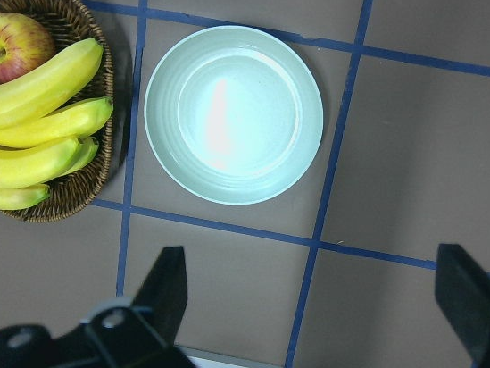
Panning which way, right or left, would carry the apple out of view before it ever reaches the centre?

Right.

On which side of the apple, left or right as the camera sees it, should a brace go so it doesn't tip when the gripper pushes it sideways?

Left.

